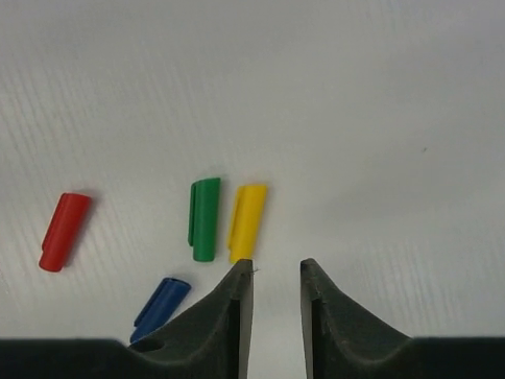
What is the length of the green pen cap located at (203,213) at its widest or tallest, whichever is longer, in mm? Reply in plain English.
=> The actual length of the green pen cap located at (203,213) is close to 41 millimeters.
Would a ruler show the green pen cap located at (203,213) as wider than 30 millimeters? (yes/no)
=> no
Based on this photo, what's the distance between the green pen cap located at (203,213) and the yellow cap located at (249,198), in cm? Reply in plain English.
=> The green pen cap located at (203,213) and the yellow cap located at (249,198) sit about 2.3 centimeters from each other.
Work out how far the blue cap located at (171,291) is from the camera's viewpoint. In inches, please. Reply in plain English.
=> The z-distance from the camera to the blue cap located at (171,291) is 8.0 inches.
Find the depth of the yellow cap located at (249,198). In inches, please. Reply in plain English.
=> The yellow cap located at (249,198) lies at roughly 7.8 inches from the camera.
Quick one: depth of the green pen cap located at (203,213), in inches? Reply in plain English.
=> From the lens, the green pen cap located at (203,213) is about 7.8 inches away.
